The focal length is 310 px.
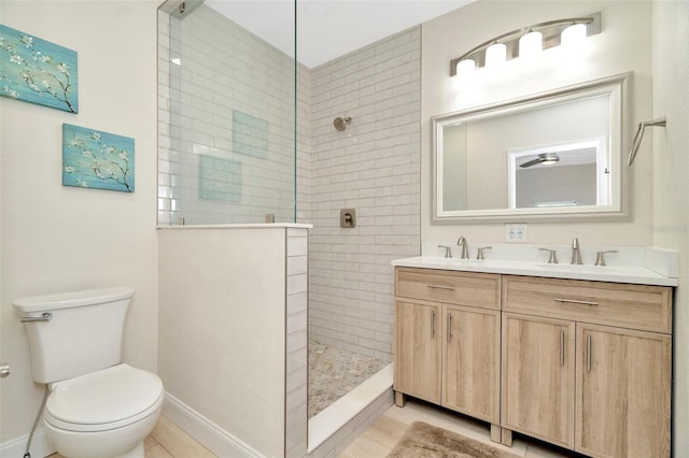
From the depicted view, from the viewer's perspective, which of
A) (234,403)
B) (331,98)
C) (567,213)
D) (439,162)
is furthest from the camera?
(331,98)

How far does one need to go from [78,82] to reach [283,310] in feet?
5.55

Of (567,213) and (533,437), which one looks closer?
(533,437)

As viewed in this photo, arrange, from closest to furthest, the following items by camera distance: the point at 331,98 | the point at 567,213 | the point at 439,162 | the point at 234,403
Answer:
the point at 234,403, the point at 567,213, the point at 439,162, the point at 331,98

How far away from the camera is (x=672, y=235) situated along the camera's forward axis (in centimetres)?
134

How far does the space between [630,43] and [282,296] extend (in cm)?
226

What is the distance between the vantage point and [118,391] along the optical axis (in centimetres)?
136

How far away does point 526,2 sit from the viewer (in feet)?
6.63

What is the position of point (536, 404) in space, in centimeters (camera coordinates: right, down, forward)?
(95, 87, 155)

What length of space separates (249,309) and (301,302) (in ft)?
0.88

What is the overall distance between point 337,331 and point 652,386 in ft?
6.88

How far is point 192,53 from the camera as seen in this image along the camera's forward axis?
203cm

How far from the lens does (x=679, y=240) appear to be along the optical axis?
4.08ft

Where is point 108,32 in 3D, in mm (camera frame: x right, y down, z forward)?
(-1381, -1148, 1839)

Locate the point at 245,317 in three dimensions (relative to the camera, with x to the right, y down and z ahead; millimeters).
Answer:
(-466, 420, 1489)

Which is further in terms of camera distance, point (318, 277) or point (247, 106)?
point (318, 277)

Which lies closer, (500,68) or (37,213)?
(37,213)

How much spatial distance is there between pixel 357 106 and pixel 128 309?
228cm

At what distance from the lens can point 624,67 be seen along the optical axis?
67.9 inches

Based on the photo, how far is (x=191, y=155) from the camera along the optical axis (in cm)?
201

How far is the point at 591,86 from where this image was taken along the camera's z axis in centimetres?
179

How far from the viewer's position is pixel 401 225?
8.27 ft

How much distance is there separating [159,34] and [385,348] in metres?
2.81
